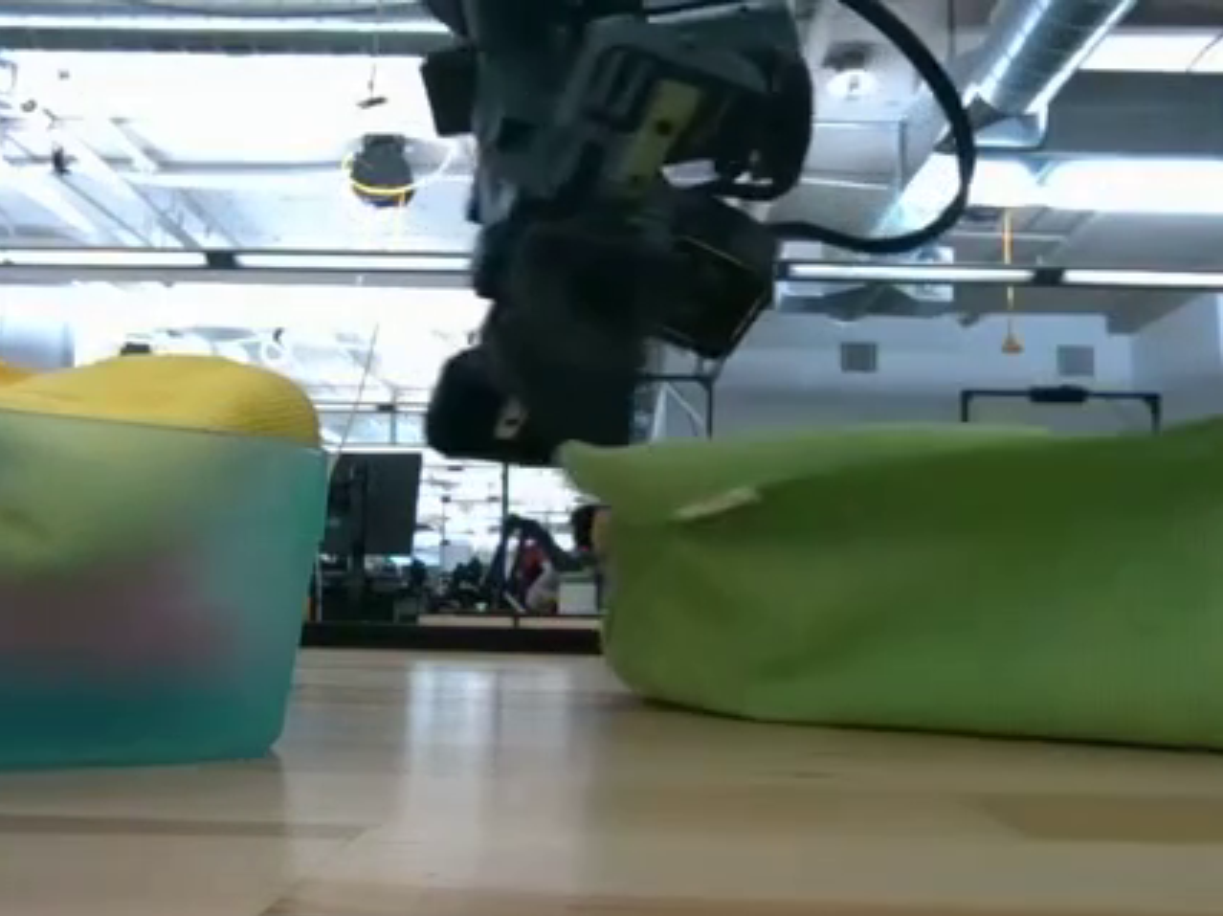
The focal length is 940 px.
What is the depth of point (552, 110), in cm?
26.7
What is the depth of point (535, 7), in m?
0.382
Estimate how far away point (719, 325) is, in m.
0.365
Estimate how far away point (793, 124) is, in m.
0.371
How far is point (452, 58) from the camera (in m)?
0.379
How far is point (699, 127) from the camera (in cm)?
28.9
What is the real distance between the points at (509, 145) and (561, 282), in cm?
7.2
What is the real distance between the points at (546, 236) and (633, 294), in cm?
3.7
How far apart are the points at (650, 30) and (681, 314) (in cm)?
12.1
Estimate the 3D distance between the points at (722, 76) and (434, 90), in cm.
17.3
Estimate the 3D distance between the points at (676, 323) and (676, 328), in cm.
0.3
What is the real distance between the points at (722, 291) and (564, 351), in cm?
9.1
